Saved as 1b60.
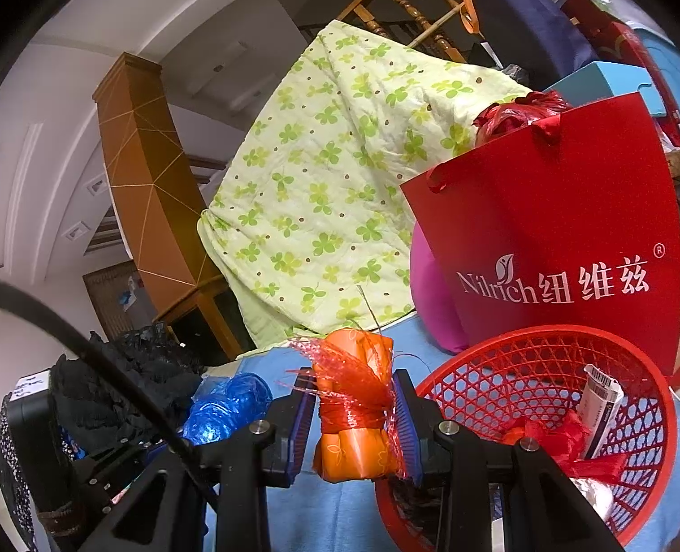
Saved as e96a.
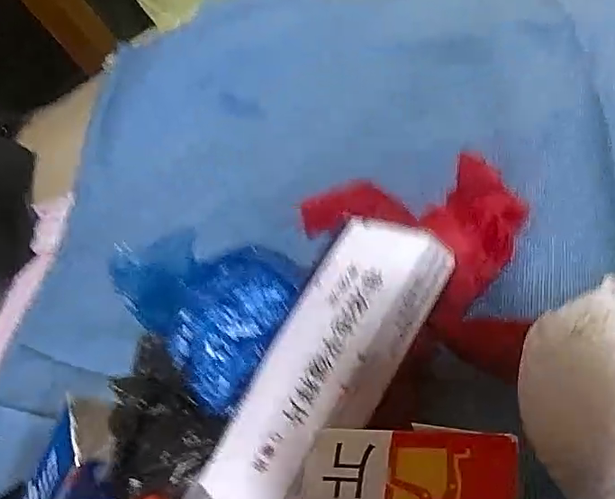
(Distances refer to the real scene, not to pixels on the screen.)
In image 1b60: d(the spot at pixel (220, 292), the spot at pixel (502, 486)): 141.1 cm.
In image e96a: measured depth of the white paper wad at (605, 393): 11.2 cm.
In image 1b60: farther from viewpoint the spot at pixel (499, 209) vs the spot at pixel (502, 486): The spot at pixel (499, 209).
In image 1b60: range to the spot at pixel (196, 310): 121.6 cm.
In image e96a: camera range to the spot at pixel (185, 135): 54.3 cm.
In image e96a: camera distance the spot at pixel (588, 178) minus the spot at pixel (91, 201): -35.5 cm.
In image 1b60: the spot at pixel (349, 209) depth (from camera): 115.1 cm.
